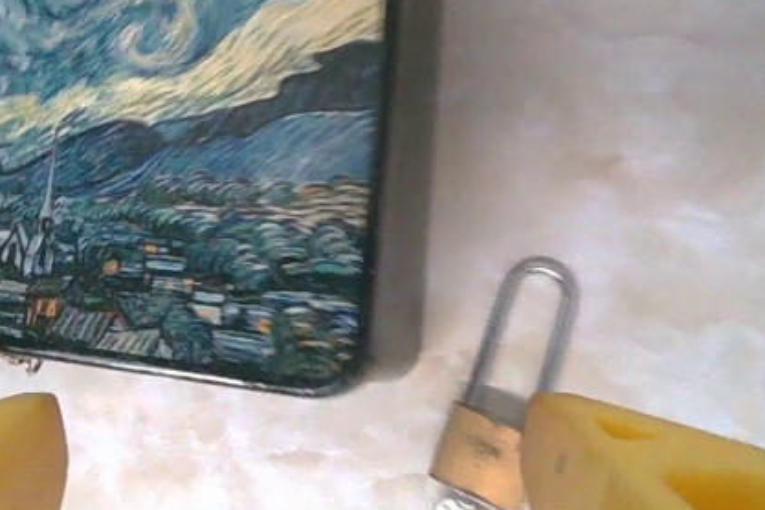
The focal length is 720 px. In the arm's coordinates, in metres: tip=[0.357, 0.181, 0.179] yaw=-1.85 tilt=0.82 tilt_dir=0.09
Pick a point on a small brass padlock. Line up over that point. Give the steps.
Small brass padlock: pixel (488, 433)
Spot straight below the gripper: (469, 399)
Offset right in the picture ≈ 0.006 m
Offset up in the picture ≈ -0.010 m
Picture right, in the arm's axes = (cos(yaw), sin(yaw)) = (cos(-1.85), sin(-1.85)) = (-0.276, -0.961)
Picture up, in the arm's axes = (-sin(yaw), cos(yaw)) = (0.961, -0.276)
Move = offset right · picture right + offset up · picture up = 0.006 · (-0.276, -0.961) + (-0.010) · (0.961, -0.276) = (-0.011, -0.003) m
New position = tip + move = (0.357, 0.181) + (-0.011, -0.003) = (0.346, 0.178) m
Distance to move = √((-0.011)² + (-0.003)²) = 0.011 m
Lined up already (within 0.02 m)? 0.011 < 0.02, so yes
